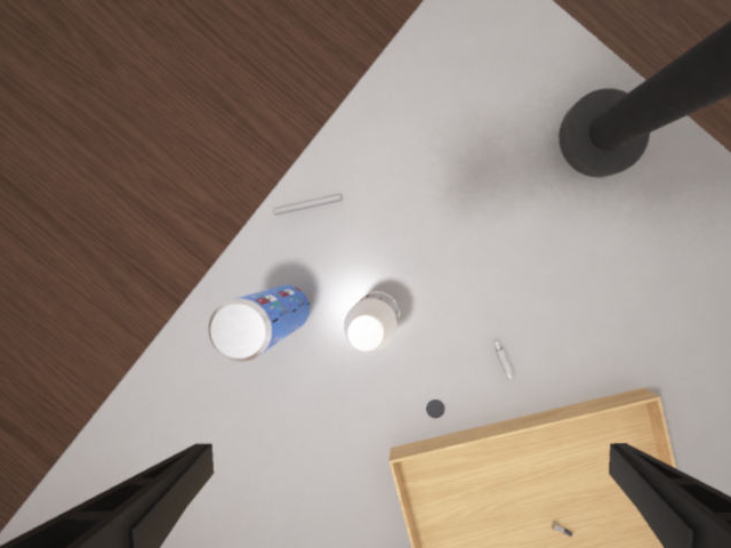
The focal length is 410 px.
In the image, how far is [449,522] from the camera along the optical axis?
1.540ft

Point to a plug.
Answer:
(504, 361)

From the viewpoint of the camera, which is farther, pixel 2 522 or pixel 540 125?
pixel 2 522

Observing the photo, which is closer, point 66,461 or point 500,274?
point 500,274

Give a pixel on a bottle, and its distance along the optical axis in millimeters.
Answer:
(371, 322), 355 millimeters

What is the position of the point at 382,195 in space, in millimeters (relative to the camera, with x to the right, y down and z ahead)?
(21, -88, 460)

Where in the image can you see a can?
(257, 322)

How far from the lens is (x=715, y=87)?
0.236 metres

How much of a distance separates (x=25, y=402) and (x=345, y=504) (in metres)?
1.452

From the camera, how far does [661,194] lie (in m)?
0.422

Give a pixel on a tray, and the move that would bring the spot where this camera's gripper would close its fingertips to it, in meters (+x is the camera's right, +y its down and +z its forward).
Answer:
(531, 478), offset (0.181, 0.188, 0.349)

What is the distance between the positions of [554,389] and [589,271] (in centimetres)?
14.1

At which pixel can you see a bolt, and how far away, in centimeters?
[561, 529], 44.7 centimeters

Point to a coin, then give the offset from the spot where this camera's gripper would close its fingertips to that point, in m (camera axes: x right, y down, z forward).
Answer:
[435,409], offset (0.071, 0.107, 0.358)

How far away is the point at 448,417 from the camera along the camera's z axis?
46.5 centimetres

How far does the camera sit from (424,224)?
17.95 inches

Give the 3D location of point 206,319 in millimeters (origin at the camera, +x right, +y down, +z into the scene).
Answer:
(-180, 52, 493)

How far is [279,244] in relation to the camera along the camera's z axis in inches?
18.79

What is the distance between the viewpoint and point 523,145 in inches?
17.22

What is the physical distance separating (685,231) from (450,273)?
0.264 meters

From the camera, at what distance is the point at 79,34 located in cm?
135.5

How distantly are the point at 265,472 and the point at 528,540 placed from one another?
12.48 inches

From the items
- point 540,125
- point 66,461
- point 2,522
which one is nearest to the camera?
point 540,125
